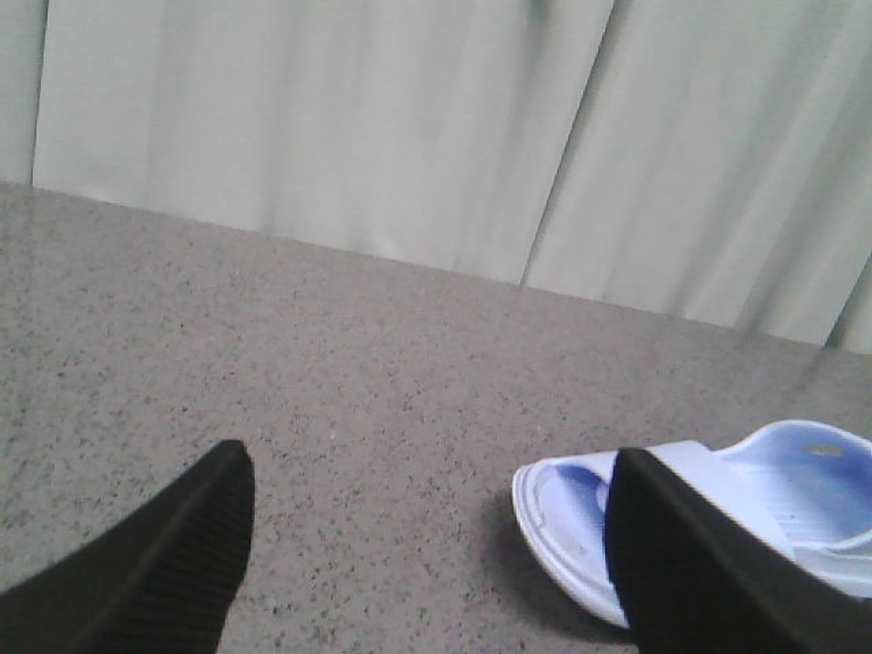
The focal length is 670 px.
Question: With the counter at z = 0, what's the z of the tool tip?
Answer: The drop is 166 mm.

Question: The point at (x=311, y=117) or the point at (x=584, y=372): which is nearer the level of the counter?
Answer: It's the point at (x=584, y=372).

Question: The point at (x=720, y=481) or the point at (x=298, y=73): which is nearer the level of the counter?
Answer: The point at (x=720, y=481) is lower.

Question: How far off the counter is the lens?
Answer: The camera is at 243 mm.

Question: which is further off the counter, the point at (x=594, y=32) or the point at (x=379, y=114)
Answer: The point at (x=594, y=32) is higher.

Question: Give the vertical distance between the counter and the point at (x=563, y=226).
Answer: It's 68 mm up.

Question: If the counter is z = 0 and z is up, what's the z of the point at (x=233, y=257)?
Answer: Its height is 0 mm.

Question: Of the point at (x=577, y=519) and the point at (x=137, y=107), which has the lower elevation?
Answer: The point at (x=577, y=519) is lower.

